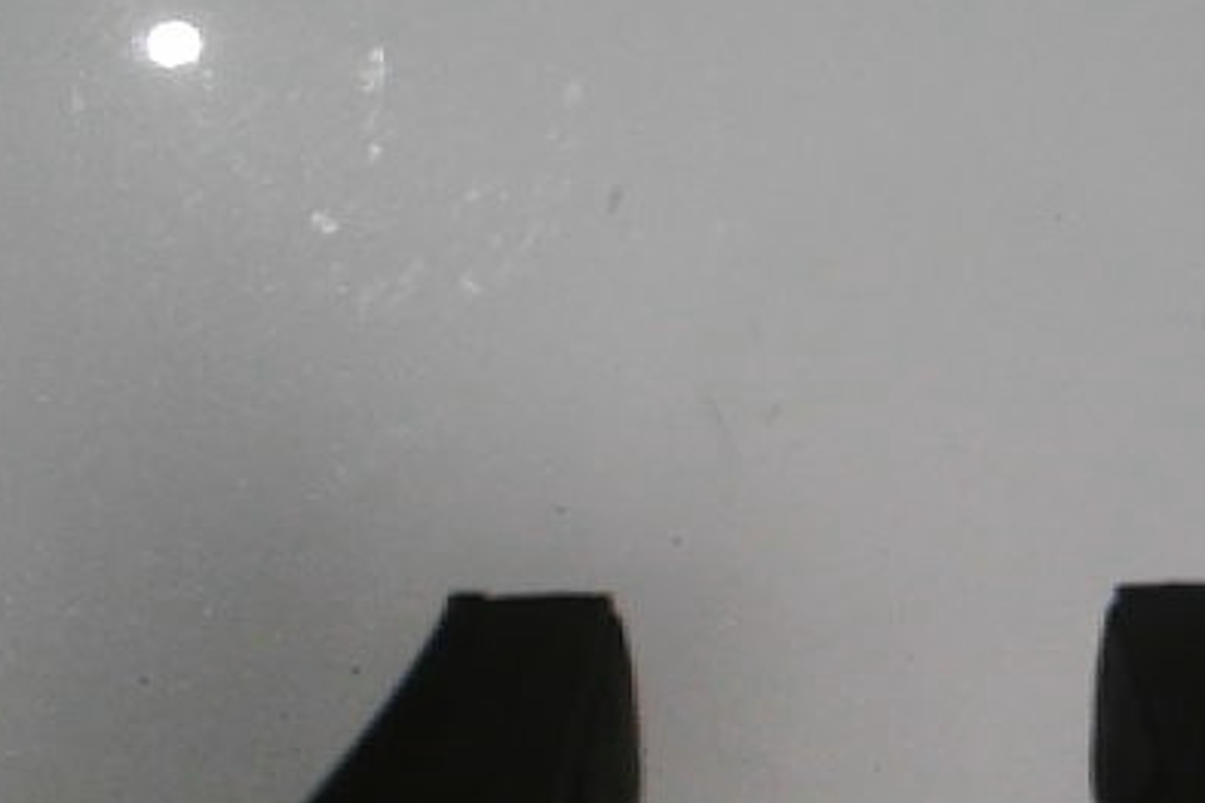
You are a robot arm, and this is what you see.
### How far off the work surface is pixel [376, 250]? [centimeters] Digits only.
0.0

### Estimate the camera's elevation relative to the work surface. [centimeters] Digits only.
31.5

